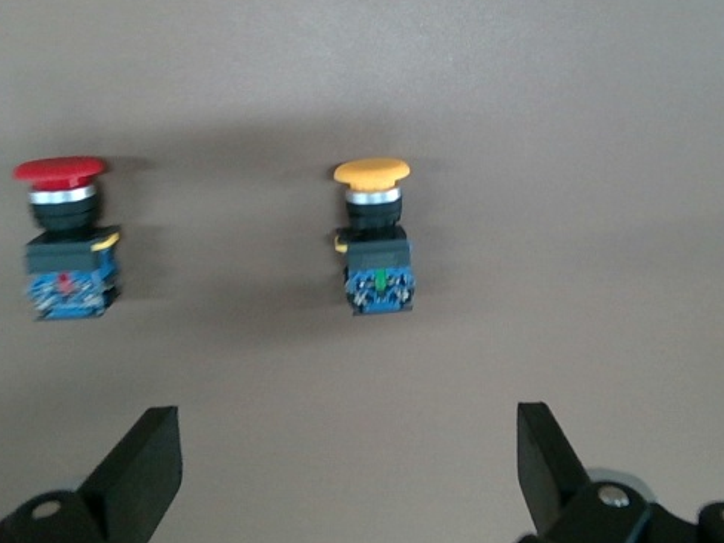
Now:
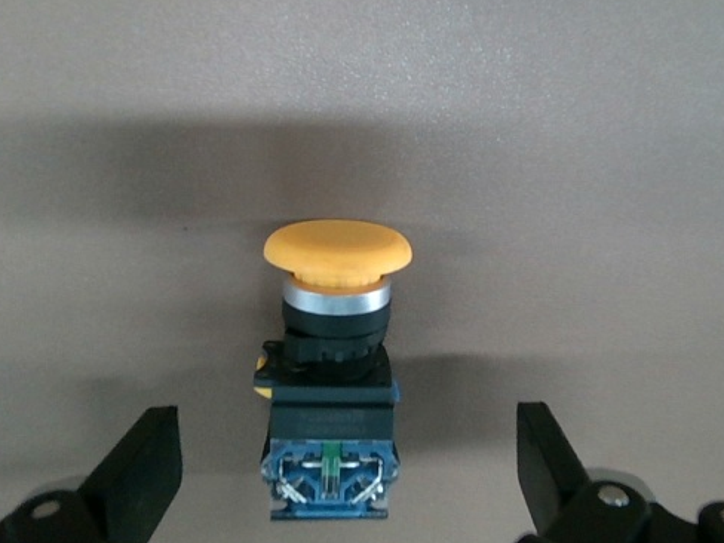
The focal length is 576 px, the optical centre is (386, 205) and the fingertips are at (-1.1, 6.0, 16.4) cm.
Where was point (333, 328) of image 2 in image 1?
[373, 210]
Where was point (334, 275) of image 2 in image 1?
[371, 182]
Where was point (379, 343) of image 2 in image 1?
[398, 217]
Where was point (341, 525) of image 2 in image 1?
[389, 318]
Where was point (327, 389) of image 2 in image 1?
[374, 242]
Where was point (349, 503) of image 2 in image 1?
[391, 304]
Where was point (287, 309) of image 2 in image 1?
[348, 205]
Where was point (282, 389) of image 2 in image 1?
[352, 244]
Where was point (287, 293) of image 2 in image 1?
[347, 196]
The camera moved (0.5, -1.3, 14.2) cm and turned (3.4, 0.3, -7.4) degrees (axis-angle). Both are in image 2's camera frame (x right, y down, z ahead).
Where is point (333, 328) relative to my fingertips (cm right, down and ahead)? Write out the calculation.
In image 1: (373, 210)
Lens distortion: small
Without the rotation = (373, 210) rotated by (-3.4, -0.3, 7.4) degrees = (367, 242)
Parallax in y = 242 - 328 = -86 px
Pixels from centre = 242 - 205 = 37 px
Depth = (focal length · move down - pixels from centre · move ahead) / parallax = (576 · (-1.3) - 37 · 14.2) / (-86) = (-748.8 - 525.4) / (-86) = -1274.2 / (-86) = 14.8 cm
Right of the camera = (x - centre x) · depth / focal length = (333 - 386) · 14.8 / 576 = -1.4 cm
Down from the camera = (y - centre y) · depth / focal length = (328 - 205) · 14.8 / 576 = 3.2 cm
Offset = (right, down, depth) - fingertips = (-1.4, 3.2, 14.8) - (-1.1, 6.0, 16.4) = (-0.3, -2.8, -1.6) cm
If I closed now, would that point be between the fingertips? no
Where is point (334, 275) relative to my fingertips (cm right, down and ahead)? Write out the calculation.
In image 1: (371, 182)
Lens distortion: small
Without the rotation = (371, 182) rotated by (-3.4, -0.3, 7.4) degrees = (369, 214)
Parallax in y = 214 - 275 = -61 px
Pixels from centre = 214 - 205 = 9 px
Depth = (focal length · move down - pixels from centre · move ahead) / parallax = (576 · (-1.3) - 9 · 14.2) / (-61) = (-748.8 - 127.8) / (-61) = -876.6 / (-61) = 14.4 cm
Right of the camera = (x - centre x) · depth / focal length = (334 - 386) · 14.4 / 576 = -1.3 cm
Down from the camera = (y - centre y) · depth / focal length = (275 - 205) · 14.4 / 576 = 1.8 cm
Offset = (right, down, depth) - fingertips = (-1.3, 1.8, 14.4) - (-1.1, 6.0, 16.4) = (-0.2, -4.2, -2.0) cm
If I closed now, would that point be between the fingertips? no
